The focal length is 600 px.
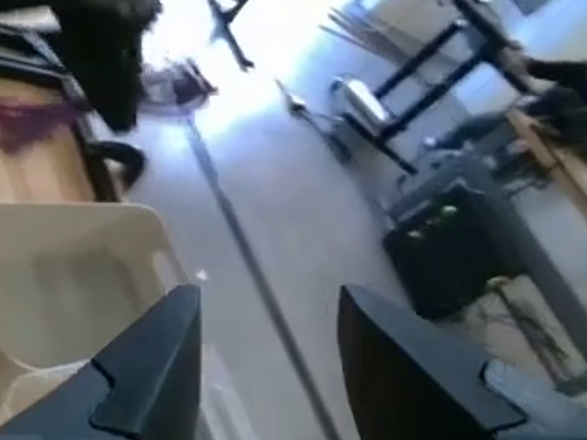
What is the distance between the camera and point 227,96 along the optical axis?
2.949 meters

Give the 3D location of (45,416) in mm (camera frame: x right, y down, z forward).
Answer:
(-26, 20, 59)

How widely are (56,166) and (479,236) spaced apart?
98.89 inches

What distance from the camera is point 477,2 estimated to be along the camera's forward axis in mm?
3261

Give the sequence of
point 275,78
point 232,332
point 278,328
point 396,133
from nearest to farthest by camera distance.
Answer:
point 232,332 < point 278,328 < point 275,78 < point 396,133

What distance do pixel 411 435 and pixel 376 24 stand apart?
17.794 feet

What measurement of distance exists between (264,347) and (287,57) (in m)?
2.295

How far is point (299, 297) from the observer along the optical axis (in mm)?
2357

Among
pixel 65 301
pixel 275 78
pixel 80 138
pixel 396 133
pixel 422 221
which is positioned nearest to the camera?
pixel 65 301

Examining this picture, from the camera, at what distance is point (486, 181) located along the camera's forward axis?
3148 mm

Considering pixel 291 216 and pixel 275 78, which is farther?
pixel 275 78

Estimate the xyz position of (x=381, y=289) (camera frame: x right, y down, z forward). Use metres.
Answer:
(0.401, 0.324, 2.864)

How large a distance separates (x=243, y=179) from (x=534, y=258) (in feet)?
4.753

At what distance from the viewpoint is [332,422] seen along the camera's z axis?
205.5 centimetres

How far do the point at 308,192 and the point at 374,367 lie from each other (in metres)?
2.851

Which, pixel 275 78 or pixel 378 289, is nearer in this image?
pixel 378 289

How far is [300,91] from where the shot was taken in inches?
143.03

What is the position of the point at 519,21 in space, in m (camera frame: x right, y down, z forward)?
(1.526, -1.360, 4.226)

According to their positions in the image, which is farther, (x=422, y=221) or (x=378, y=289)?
(x=422, y=221)

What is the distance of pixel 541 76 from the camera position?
328.2 cm

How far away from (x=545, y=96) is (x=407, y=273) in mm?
1154

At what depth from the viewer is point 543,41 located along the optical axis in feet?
14.714

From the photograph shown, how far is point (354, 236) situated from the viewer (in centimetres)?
299.1
